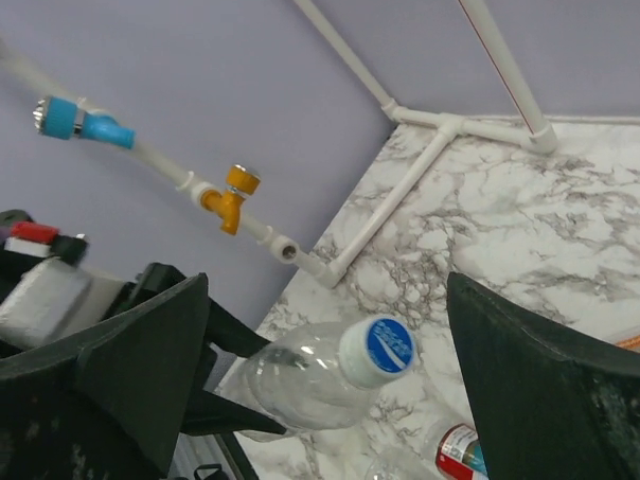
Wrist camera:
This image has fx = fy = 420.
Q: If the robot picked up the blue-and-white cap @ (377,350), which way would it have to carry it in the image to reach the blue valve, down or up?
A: up
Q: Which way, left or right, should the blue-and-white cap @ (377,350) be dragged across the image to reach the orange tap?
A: left
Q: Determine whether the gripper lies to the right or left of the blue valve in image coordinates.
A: right
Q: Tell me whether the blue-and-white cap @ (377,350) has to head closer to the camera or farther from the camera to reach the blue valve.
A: farther
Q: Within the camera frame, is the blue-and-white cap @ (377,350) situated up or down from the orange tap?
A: down
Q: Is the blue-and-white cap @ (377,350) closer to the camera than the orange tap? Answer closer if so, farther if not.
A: closer
